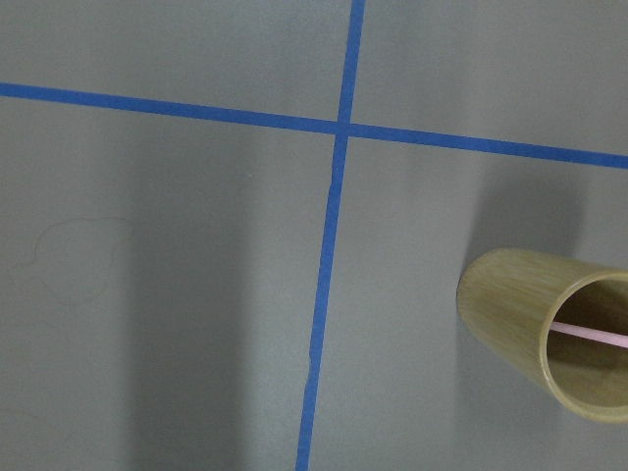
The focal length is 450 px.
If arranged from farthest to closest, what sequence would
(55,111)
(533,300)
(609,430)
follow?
1. (609,430)
2. (55,111)
3. (533,300)

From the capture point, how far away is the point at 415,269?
35.7 centimetres

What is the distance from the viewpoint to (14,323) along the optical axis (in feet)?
1.167

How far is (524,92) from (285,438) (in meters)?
0.331

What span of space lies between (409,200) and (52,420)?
333 mm

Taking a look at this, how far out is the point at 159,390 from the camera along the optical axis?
0.360m

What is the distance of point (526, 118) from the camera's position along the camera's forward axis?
35.1 cm

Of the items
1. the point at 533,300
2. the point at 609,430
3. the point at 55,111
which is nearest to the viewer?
the point at 533,300

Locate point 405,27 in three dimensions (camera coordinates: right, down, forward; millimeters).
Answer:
(69, -157, 346)

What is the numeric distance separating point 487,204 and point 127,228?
281mm

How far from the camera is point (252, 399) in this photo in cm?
36.2

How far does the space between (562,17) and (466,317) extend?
242mm

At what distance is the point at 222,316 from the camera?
357 millimetres

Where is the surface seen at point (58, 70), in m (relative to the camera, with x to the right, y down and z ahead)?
(-0.195, -0.124, 0.343)

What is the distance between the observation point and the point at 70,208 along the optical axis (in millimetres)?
350

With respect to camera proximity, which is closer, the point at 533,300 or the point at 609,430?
the point at 533,300

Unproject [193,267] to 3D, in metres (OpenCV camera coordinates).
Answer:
(-0.095, 0.026, 0.355)

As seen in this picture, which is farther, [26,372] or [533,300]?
[26,372]

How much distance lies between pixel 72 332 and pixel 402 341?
0.261 m

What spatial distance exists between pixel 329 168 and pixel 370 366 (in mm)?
160

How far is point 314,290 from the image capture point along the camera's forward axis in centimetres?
35.7

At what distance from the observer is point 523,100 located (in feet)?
1.149
